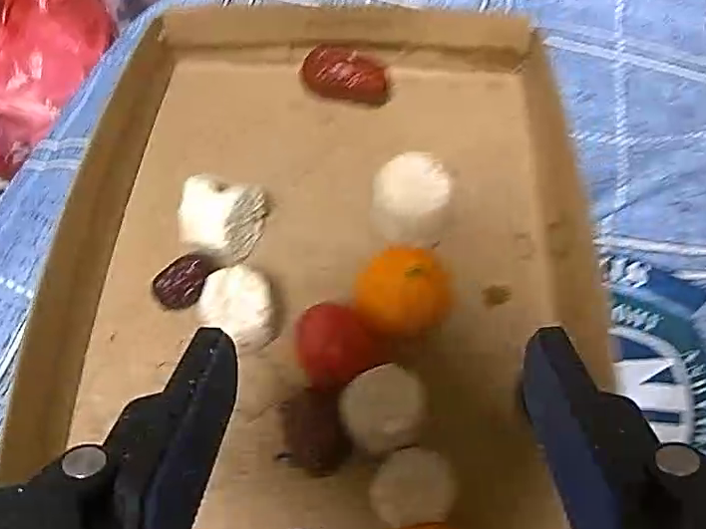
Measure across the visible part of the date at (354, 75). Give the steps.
True size: about 4.3 cm
Endpoints: (302, 67), (388, 81)
Size in the image = sqrt((388 - 302)^2 + (81 - 67)^2) = 87 px
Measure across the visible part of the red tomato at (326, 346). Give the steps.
True size: about 2.6 cm
Endpoints: (299, 363), (363, 324)
Size in the image = sqrt((363 - 299)^2 + (363 - 324)^2) = 75 px
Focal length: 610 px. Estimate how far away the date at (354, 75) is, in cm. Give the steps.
Depth = focal length * true size / size in the image = 610 * 4.3 / 87 = 30.1 cm
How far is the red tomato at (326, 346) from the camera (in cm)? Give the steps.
Depth = focal length * true size / size in the image = 610 * 2.6 / 75 = 21.1 cm
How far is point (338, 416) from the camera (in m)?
0.194
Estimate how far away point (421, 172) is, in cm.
24.7
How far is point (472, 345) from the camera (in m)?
0.235
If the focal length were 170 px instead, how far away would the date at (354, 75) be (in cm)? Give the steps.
Depth = focal length * true size / size in the image = 170 * 4.3 / 87 = 8.4 cm
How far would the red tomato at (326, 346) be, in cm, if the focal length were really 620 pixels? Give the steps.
Depth = focal length * true size / size in the image = 620 * 2.6 / 75 = 21.5 cm
